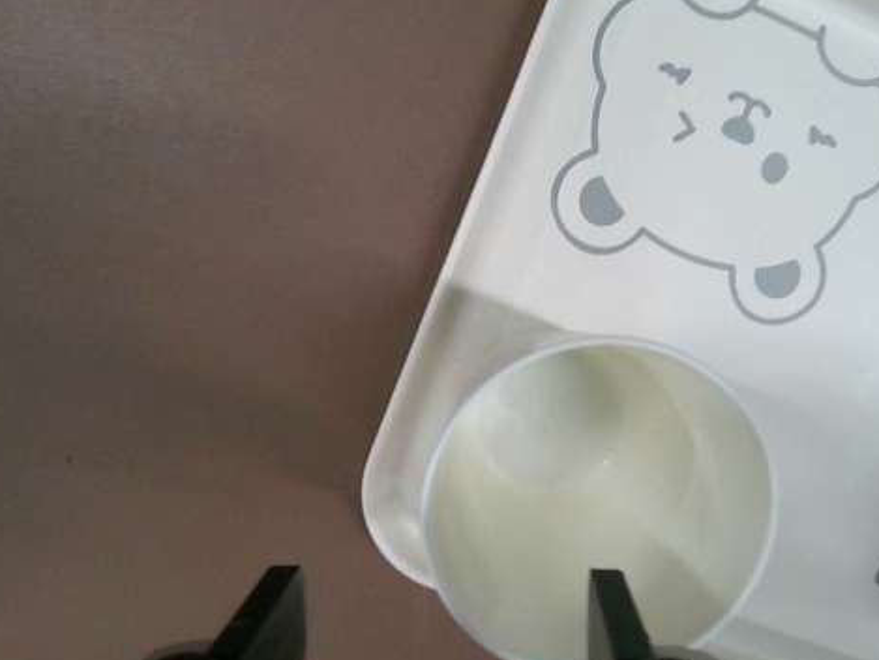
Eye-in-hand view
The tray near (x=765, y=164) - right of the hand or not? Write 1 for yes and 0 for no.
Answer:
1
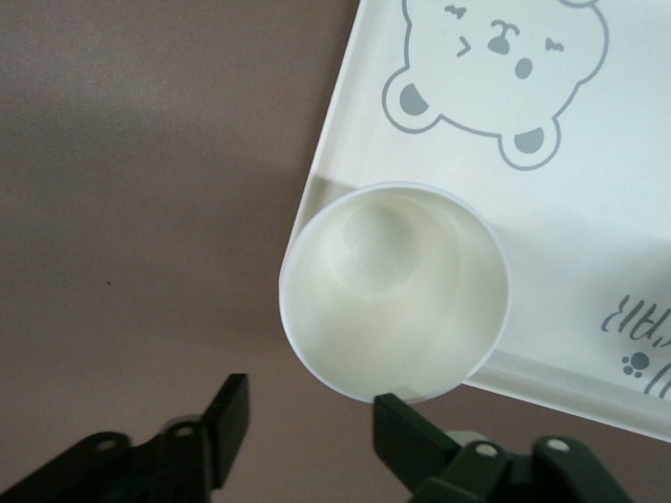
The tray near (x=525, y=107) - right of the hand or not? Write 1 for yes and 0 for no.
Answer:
1
